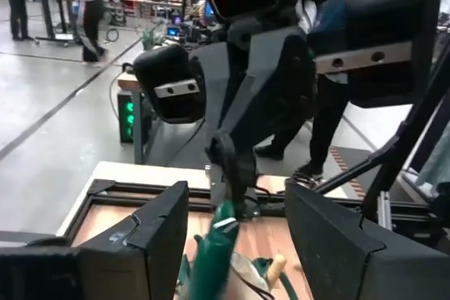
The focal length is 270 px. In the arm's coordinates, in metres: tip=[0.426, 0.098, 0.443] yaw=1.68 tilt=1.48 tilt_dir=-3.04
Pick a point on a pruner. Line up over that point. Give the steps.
Pruner: at (219, 237)
Going straight down, the gripper lands at: (233, 233)
Error right in the picture: about -0.006 m
Error up in the picture: about -0.001 m
Picture right, in the arm's axes = (cos(yaw), sin(yaw)) = (cos(1.68), sin(1.68)) = (-0.109, 0.994)
Picture up, in the arm's axes = (-sin(yaw), cos(yaw)) = (-0.994, -0.109)
Move = error right * picture right + error up * picture up = -0.006 * (-0.109, 0.994) + (-0.001) * (-0.994, -0.109) = (0.002, -0.006) m
Goal = tip + move = (0.426, 0.098) + (0.002, -0.006) = (0.428, 0.092) m
Distance to move = sqrt(0.002^2 + (-0.006)^2) = 0.006 m
Lined up to begin with (within 0.02 m)? 0.006 < 0.02, so yes
